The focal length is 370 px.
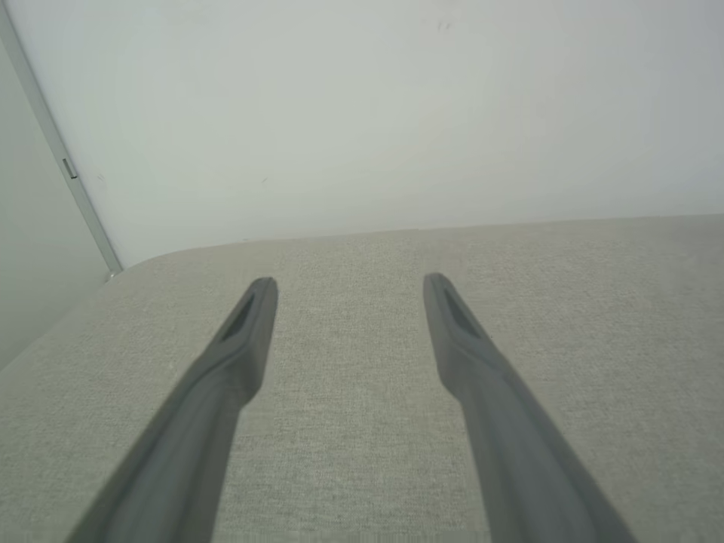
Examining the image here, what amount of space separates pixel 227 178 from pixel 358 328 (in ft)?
1.570

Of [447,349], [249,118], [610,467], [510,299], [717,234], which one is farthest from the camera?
[249,118]

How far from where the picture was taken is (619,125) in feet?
1.865

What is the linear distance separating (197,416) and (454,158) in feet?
2.029

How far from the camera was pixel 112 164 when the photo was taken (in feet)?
2.186

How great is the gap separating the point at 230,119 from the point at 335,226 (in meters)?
0.255

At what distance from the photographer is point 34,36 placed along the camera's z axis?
559mm

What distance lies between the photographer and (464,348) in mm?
78

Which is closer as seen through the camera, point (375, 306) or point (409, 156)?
point (375, 306)

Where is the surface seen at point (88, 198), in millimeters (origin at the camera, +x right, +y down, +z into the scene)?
(-523, -139, 701)

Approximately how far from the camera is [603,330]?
279mm

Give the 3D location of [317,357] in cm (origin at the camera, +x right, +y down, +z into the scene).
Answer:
(-3.4, 6.7, 28.9)

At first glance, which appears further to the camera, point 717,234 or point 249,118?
point 249,118

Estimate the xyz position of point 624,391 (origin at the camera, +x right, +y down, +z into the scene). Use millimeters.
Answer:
(169, 78, 232)

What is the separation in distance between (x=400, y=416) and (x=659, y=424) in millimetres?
154

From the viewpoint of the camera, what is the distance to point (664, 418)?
21.4 cm

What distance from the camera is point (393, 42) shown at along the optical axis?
1.760 ft

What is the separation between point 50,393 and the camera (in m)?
0.300

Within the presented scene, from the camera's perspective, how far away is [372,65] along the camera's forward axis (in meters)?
0.554

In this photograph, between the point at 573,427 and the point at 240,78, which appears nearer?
the point at 573,427

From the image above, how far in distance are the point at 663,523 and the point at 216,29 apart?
2.352 ft

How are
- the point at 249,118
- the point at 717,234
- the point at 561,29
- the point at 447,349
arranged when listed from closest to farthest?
the point at 447,349, the point at 717,234, the point at 561,29, the point at 249,118

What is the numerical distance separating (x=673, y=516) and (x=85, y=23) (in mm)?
859
